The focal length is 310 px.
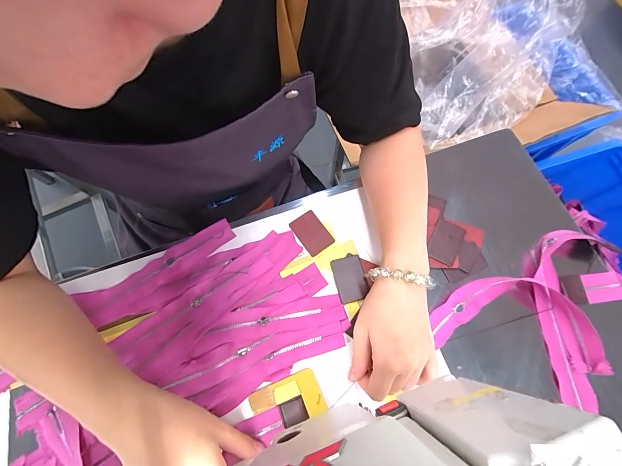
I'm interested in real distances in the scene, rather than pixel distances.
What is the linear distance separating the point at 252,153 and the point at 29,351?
260 mm

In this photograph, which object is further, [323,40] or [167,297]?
[167,297]

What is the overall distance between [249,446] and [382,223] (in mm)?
255

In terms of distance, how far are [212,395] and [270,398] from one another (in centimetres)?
6.0

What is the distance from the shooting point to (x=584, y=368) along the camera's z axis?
0.333m

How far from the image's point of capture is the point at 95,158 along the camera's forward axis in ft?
0.814

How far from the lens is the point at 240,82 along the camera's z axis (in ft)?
0.827

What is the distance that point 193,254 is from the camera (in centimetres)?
36.8

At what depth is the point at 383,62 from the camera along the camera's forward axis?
0.907ft

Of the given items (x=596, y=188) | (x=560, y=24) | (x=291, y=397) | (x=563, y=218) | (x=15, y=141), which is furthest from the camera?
(x=596, y=188)

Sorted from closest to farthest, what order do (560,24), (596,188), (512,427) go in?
1. (512,427)
2. (560,24)
3. (596,188)

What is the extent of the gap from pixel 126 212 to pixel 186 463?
39.5 centimetres

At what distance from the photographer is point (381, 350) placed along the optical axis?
0.281 metres

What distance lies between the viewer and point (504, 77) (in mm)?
576

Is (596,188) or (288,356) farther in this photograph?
(596,188)

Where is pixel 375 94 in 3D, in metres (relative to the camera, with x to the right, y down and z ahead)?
(0.063, -0.136, 0.306)

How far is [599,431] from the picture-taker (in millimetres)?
103

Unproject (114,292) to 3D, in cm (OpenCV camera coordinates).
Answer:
(-22.6, 6.8, 35.8)

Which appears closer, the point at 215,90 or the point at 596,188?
the point at 215,90

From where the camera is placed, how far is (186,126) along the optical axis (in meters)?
0.256

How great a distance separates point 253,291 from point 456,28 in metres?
0.664

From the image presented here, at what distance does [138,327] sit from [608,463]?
0.378m

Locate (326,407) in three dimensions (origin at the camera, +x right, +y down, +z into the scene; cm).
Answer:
(1.6, 17.7, 31.7)
